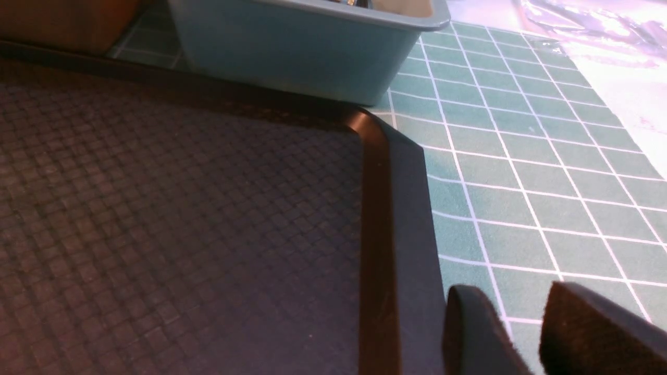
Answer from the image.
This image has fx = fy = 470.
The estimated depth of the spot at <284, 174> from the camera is 31.9 cm.
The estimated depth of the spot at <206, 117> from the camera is 34.8 cm.
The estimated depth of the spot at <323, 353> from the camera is 22.9 cm.
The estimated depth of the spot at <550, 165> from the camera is 40.1 cm.
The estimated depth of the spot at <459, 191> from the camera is 35.1 cm.
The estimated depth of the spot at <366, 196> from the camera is 31.5 cm.
